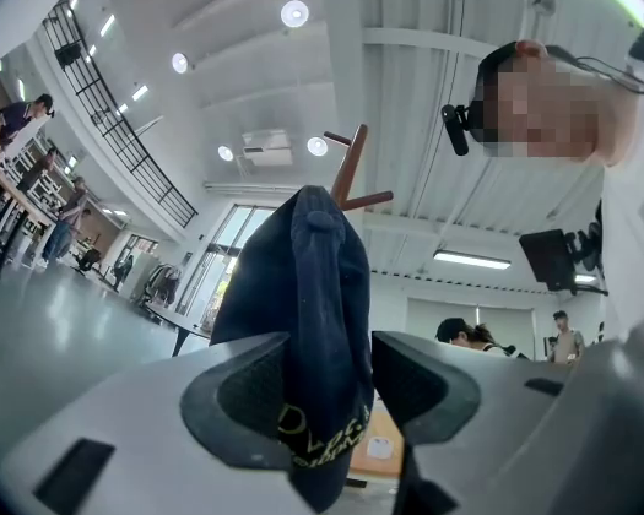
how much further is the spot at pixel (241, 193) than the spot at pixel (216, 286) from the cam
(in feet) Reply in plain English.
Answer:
By about 3.9 feet.
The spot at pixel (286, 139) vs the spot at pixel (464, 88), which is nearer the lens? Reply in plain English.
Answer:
That would be the spot at pixel (464, 88).
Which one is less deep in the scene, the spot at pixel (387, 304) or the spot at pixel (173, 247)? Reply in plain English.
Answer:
Closer: the spot at pixel (387, 304)
